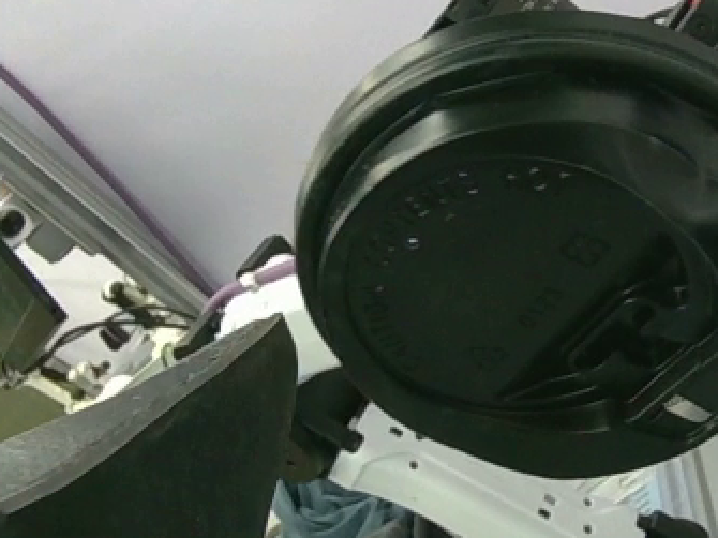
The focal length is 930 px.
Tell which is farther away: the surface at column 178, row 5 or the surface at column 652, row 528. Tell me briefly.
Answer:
The surface at column 178, row 5 is farther.
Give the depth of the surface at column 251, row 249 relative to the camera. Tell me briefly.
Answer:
It's roughly 89.1 centimetres from the lens.
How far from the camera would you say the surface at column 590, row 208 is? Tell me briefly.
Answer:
Somewhere near 13.3 centimetres.
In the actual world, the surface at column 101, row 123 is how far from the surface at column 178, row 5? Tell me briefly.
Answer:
My estimate is 13.2 centimetres.
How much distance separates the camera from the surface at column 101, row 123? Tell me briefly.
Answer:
It's roughly 86.0 centimetres from the lens.
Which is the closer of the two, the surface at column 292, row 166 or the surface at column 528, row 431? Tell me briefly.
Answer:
The surface at column 528, row 431.
